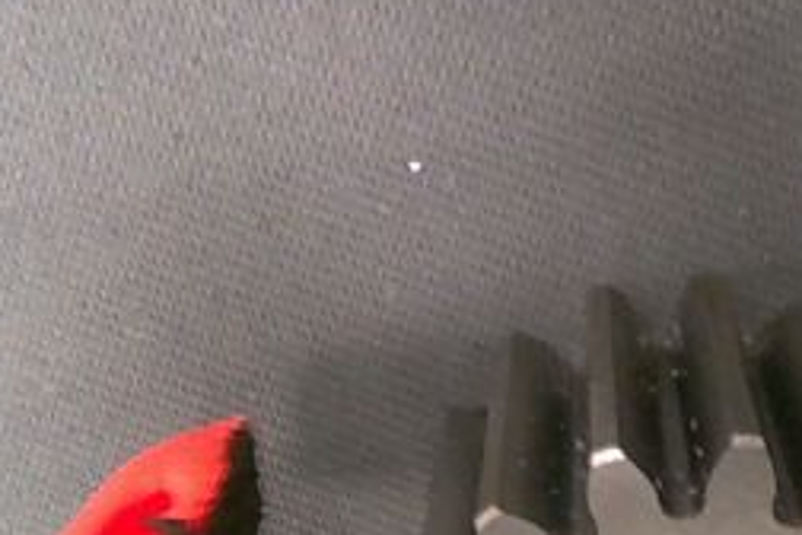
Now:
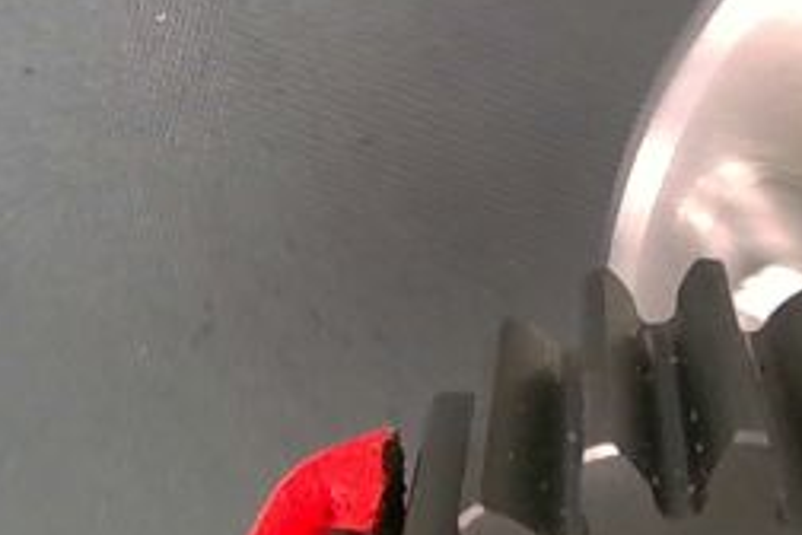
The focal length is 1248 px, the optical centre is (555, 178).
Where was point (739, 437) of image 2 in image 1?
on the gripper
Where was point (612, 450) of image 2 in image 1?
on the gripper
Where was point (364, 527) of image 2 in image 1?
on the gripper
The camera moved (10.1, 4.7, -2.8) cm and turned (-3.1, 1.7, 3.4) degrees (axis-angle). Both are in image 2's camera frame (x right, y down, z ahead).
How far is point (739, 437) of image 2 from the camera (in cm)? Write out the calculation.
Same point in image 1: it moves with the camera, so can't triangulate
Depth ~ 7.0 cm
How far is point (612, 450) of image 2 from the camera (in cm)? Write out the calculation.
Same point in image 1: it moves with the camera, so can't triangulate
Depth ~ 7.0 cm
